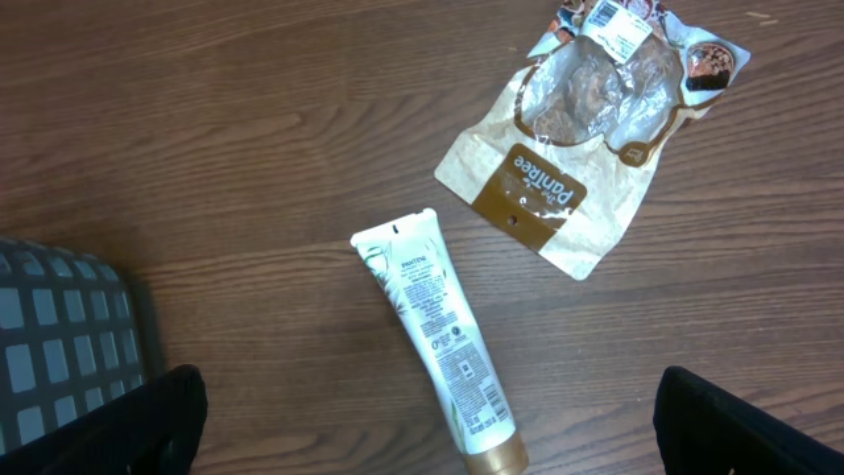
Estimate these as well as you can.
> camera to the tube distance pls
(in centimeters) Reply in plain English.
The range from the camera to the tube is 34.5 cm.
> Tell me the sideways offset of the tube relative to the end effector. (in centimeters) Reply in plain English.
To be in line with the tube, the fingertips should slide 1.8 cm to the left.
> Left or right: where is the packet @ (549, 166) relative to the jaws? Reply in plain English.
With the gripper as reference, the packet @ (549, 166) sits to the right.
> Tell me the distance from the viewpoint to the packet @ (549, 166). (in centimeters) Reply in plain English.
From the viewpoint of this photo, the packet @ (549, 166) is 35.4 cm away.
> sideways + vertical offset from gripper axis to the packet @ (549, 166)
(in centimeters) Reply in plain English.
To center the packet @ (549, 166) on the tool axis, the gripper moves 10.3 cm to the right and 3.0 cm down.
